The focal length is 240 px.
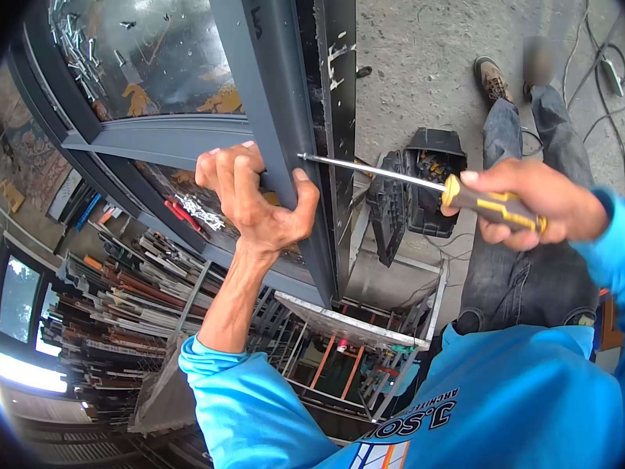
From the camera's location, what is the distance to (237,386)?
24.0 cm

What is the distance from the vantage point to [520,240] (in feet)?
0.47

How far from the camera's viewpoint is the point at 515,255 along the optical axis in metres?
0.32

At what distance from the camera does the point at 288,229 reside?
20.6cm

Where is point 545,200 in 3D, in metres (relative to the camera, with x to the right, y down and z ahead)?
(0.180, -0.026, 0.118)

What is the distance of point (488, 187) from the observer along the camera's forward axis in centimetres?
14.6

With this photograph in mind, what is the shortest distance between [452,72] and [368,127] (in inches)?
19.04

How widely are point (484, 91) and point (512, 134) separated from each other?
0.927 feet

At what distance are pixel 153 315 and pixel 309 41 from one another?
2.12 m

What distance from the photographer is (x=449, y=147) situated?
2.489ft

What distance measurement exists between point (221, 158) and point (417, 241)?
169.0 cm

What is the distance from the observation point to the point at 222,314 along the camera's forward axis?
266mm

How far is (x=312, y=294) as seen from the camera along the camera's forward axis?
71.0cm

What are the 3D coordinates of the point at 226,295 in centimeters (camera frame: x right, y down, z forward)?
(-10.2, 7.1, 26.4)

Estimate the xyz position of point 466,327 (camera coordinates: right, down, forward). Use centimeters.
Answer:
(26.9, 16.8, 33.7)

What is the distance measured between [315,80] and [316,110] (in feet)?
0.09

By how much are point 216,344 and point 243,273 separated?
0.11 metres

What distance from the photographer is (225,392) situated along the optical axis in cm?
23.3
